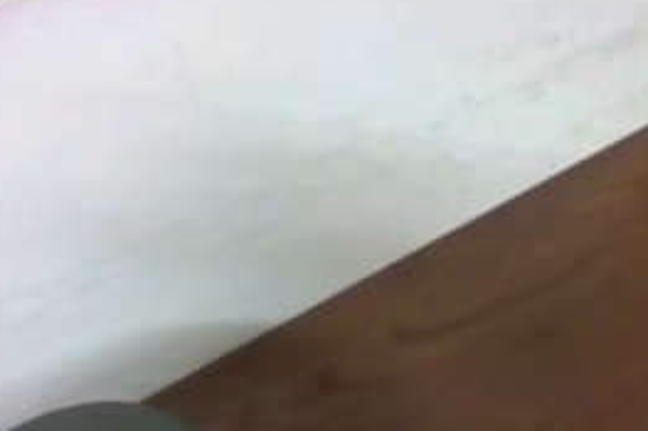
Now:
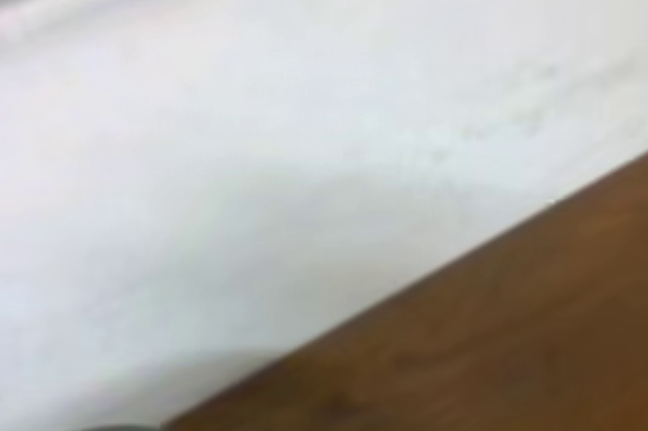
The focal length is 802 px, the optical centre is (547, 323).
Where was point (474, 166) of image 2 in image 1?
[472, 136]
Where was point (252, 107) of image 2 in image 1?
[245, 69]
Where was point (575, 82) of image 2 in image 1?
[577, 51]
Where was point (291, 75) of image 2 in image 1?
[286, 36]
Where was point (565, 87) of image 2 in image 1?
[567, 56]
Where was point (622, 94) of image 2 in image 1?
[624, 65]
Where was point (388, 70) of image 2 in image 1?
[386, 33]
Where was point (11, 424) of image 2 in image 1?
out of view
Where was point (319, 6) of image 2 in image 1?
out of view
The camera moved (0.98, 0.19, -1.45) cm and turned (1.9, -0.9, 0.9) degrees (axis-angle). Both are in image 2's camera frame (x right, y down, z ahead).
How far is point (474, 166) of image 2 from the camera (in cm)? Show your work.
Same point in image 1: (472, 136)
Lens distortion: small
Without the rotation = (472, 136) rotated by (-1.9, 0.9, -0.9) degrees = (482, 165)
Shift in x = 482 − 474 = 8 px, too small to triangulate
Estimated depth ≈ 74.3 cm
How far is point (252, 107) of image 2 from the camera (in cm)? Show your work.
Same point in image 1: (245, 69)
Lens distortion: small
Without the rotation = (245, 69) rotated by (-1.9, 0.9, -0.9) degrees = (258, 104)
Shift in x = 258 − 252 = 6 px, too small to triangulate
Estimated depth ≈ 57.2 cm
